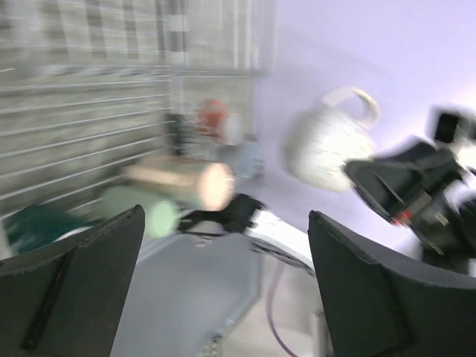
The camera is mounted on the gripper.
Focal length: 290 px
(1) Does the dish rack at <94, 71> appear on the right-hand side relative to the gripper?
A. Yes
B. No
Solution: B.
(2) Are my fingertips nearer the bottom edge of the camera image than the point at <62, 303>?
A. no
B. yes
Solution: A.
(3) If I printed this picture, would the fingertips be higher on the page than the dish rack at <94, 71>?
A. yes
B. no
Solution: B.
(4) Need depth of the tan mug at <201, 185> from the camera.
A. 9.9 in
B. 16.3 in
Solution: B.
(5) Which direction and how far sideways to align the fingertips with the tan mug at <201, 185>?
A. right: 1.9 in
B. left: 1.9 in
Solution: B.
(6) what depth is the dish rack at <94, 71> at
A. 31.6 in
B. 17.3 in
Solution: B.
